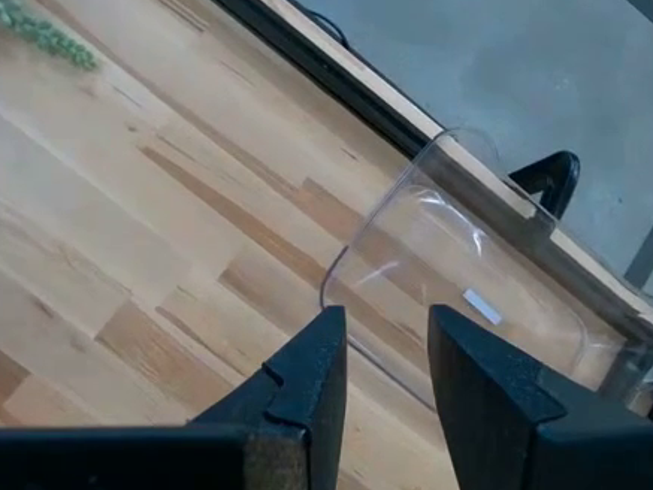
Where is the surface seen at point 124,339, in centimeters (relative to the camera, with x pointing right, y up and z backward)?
(-15.5, -7.3, -37.8)

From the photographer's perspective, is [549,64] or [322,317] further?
[549,64]

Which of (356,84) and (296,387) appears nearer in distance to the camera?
(296,387)

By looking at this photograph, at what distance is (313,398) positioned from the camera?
64 millimetres

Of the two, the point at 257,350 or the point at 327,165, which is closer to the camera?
the point at 257,350

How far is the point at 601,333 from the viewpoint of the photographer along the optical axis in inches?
17.29

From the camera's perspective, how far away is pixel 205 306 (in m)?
0.390

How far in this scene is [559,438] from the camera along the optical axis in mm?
54

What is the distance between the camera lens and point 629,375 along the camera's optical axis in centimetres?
42.9

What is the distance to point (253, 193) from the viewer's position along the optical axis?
1.330ft

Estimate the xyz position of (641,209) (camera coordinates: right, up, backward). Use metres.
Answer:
(0.979, 0.109, -1.453)

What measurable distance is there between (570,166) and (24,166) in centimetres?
44.3

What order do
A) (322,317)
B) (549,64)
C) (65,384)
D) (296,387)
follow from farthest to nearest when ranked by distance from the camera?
(549,64), (65,384), (322,317), (296,387)

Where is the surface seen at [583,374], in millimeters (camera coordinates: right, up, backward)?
(236, -118, -433)

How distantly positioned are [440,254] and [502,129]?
3.684ft

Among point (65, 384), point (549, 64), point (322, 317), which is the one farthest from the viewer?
point (549, 64)

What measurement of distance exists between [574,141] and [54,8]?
4.707 ft

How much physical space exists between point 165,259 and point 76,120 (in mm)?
131

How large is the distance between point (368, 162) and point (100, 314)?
24.9 centimetres

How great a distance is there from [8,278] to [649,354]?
0.542 m

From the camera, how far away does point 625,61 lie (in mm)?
1499

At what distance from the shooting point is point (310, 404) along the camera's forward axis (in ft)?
0.206

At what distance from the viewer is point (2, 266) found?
14.60 inches
